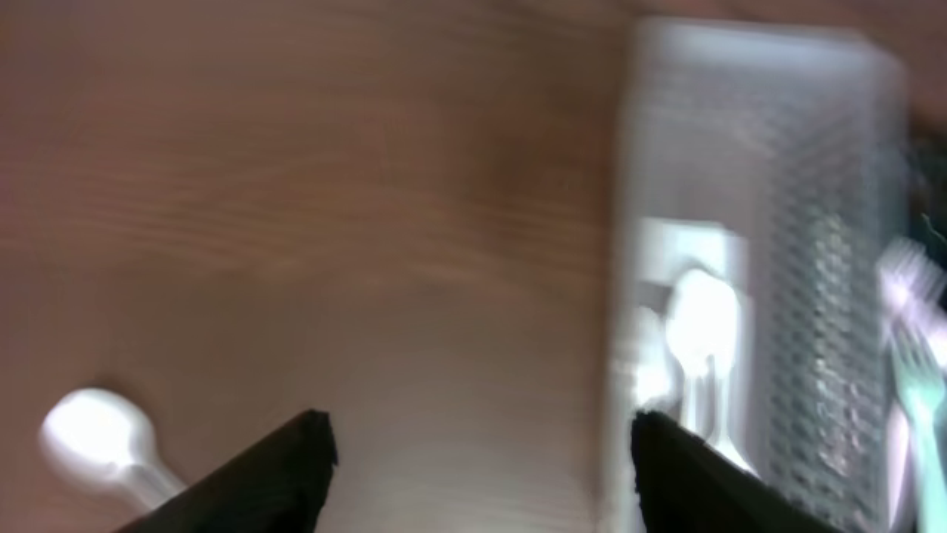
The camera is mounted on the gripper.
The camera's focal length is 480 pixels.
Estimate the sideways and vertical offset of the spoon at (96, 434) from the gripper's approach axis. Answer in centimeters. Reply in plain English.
It's 25 cm left and 17 cm down.
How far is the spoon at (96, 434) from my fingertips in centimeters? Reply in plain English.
Close to 35 cm.
